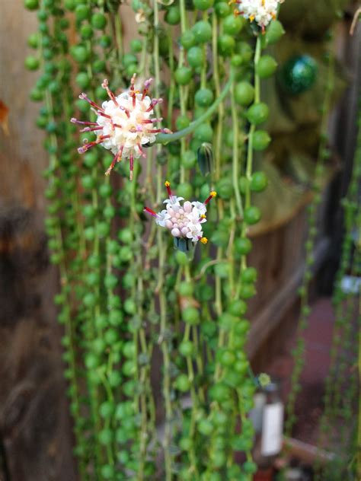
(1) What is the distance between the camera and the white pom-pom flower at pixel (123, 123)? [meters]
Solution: 0.143 meters
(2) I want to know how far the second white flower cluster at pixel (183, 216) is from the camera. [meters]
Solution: 0.144 meters
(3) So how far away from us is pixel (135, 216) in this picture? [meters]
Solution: 0.200 meters
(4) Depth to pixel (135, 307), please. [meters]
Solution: 0.206 meters
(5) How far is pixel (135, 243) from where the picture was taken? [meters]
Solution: 0.202 meters
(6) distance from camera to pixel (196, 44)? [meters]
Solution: 0.182 meters
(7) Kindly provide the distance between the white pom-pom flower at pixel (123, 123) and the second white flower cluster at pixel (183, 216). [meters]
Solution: 0.022 meters
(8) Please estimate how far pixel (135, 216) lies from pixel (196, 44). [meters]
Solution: 0.049 meters
